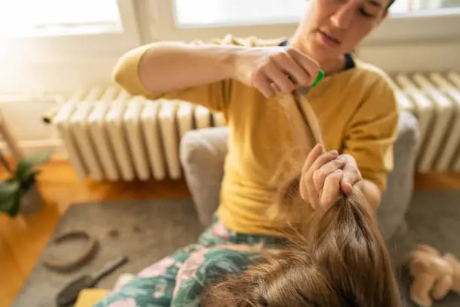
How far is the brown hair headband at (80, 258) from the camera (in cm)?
135.4
